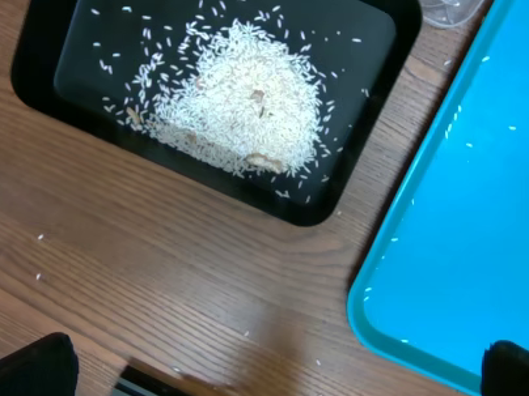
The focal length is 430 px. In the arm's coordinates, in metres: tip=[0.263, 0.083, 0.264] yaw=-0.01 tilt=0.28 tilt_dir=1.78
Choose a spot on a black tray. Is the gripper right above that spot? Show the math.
Black tray: at (63, 84)
Spot straight below the gripper: (301, 192)
Error right in the image ≈ -0.201 m
Error up in the image ≈ 0.087 m
Image right, in the arm's axes = (cos(yaw), sin(yaw)) = (cos(-0.01), sin(-0.01)) = (1.000, -0.010)
Image up, in the arm's axes = (-sin(yaw), cos(yaw)) = (0.010, 1.000)
Move = error right × image right + error up × image up = -0.201 × (1.000, -0.010) + 0.087 × (0.010, 1.000) = (-0.200, 0.089) m
Goal = tip + move = (0.263, 0.083) + (-0.200, 0.089) = (0.063, 0.172) m
Distance to move = √((-0.200)² + 0.089²) = 0.219 m
Lined up (within 0.02 m)? 0.219 ≥ 0.02, so no
